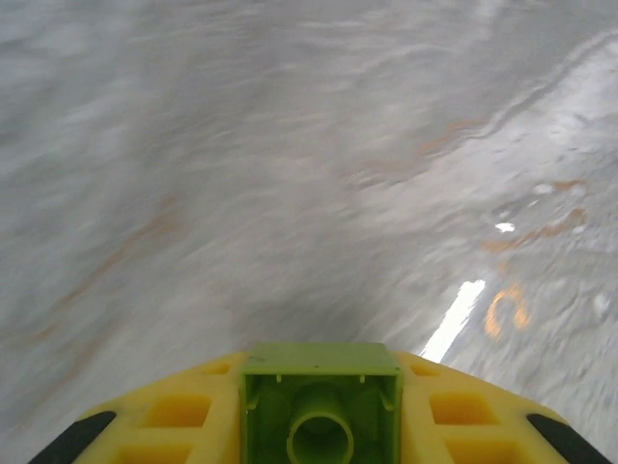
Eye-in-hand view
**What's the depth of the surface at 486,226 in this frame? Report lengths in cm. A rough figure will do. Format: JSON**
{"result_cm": 12}

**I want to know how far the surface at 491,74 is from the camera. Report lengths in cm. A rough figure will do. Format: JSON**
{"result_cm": 12}

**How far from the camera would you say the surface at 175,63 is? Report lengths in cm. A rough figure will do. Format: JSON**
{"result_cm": 13}

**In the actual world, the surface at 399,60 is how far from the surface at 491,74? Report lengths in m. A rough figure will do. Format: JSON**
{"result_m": 0.03}

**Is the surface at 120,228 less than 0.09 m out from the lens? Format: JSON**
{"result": false}

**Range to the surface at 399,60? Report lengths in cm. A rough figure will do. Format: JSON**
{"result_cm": 12}

